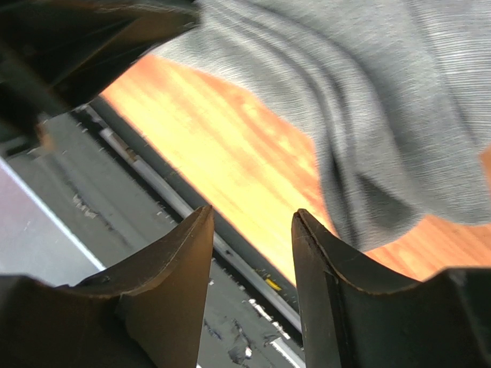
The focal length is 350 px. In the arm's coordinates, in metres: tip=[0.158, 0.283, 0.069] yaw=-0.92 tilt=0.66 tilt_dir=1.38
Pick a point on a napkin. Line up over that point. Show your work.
Napkin: pixel (413, 87)
Spot straight below the gripper: (297, 169)
Offset right in the image ≈ 0.053 m
Offset up in the image ≈ 0.050 m
Image right, in the arm's axes = (cos(yaw), sin(yaw)) = (cos(-0.92), sin(-0.92)) = (0.606, -0.796)
Image up, in the arm's axes = (-sin(yaw), cos(yaw)) = (0.796, 0.606)
Move = offset right × image right + offset up × image up = 0.053 × (0.606, -0.796) + 0.050 × (0.796, 0.606) = (0.072, -0.012) m
Goal = tip + move = (0.158, 0.283) + (0.072, -0.012) = (0.230, 0.271) m
Length of the move = √(0.072² + (-0.012)²) = 0.073 m
Lined up before the move (within 0.02 m)? 0.073 ≥ 0.02, so no
